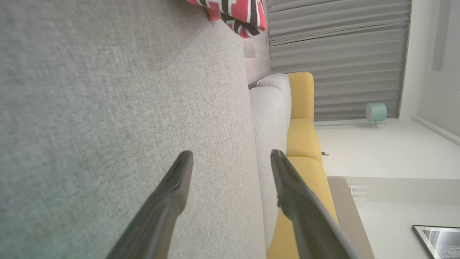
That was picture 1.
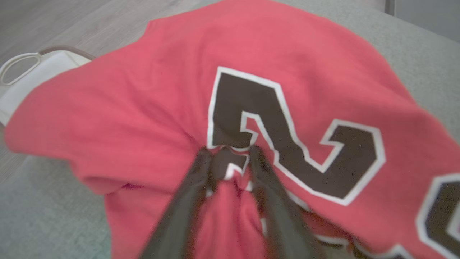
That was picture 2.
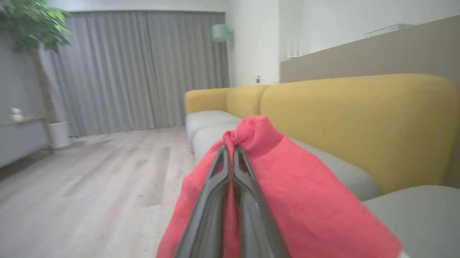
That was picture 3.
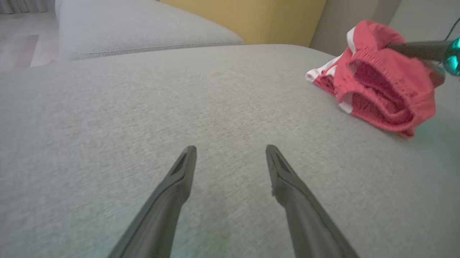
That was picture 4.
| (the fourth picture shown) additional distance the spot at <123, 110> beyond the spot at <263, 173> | 1.0 inches |
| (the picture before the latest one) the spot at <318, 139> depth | 36.2 inches |
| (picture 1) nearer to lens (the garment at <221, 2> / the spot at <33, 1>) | the spot at <33, 1> |
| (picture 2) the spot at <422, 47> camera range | 6.6 inches |
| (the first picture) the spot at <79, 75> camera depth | 3.5 inches |
